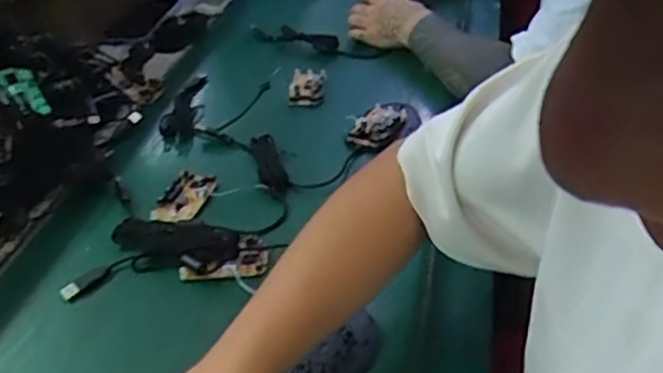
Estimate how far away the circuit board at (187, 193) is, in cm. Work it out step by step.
Opposite edges: (149, 218), (216, 177)
Physical size ≈ 8.3 cm
Size in pixels = √((216 - 149)² + (218 - 177)²) = 79 px
Focal length ≈ 670 px
Depth = focal length · physical size / size in pixels = 670 · 8.3 / 79 = 70.4 cm
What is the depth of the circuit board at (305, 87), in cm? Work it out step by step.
Opposite edges: (288, 87), (324, 87)
Physical size ≈ 4.6 cm
Size in pixels = 324 - 288 = 36 px
Depth = focal length · physical size / size in pixels = 670 · 4.6 / 36 = 85.6 cm
